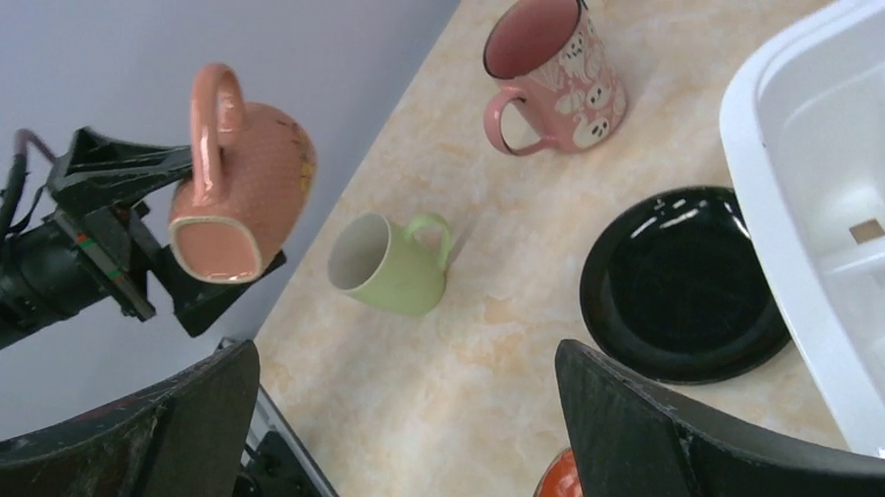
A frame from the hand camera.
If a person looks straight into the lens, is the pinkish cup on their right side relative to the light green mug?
no
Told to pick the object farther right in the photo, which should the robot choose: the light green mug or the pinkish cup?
the pinkish cup
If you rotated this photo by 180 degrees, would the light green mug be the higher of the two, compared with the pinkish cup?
yes
